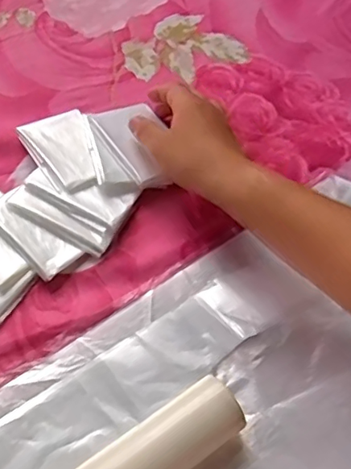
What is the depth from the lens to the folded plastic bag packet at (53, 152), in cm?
46.4
